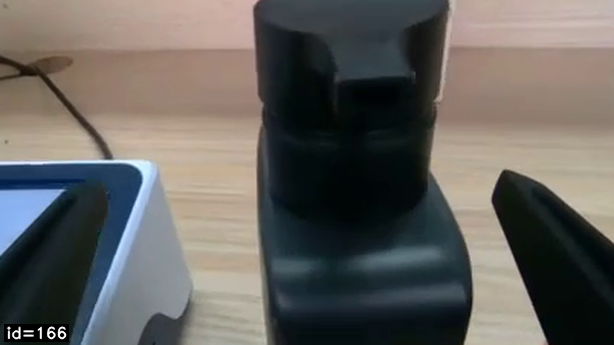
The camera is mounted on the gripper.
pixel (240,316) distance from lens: 20 centimetres.
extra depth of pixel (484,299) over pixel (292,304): 13 centimetres.
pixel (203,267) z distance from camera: 23 centimetres.
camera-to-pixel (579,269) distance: 9 centimetres.
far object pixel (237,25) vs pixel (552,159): Pixel (237,25).
